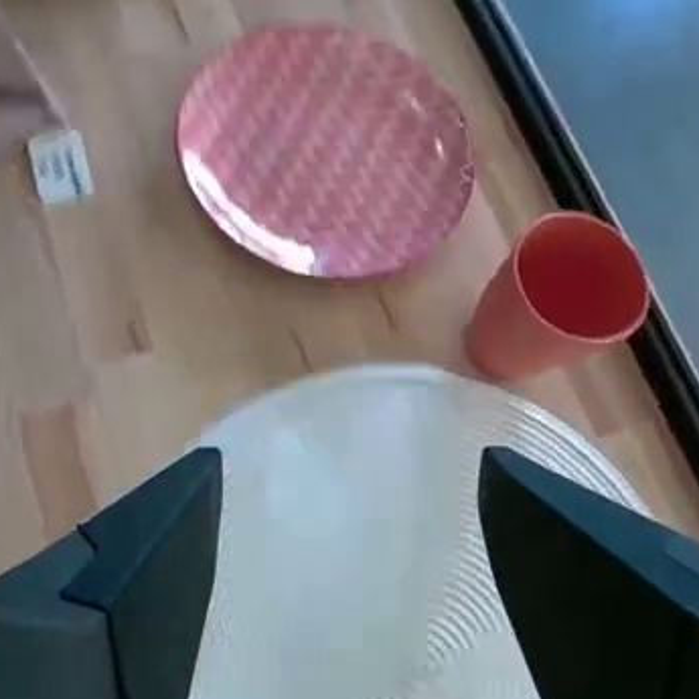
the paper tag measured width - 36 millimetres
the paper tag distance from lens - 450 millimetres
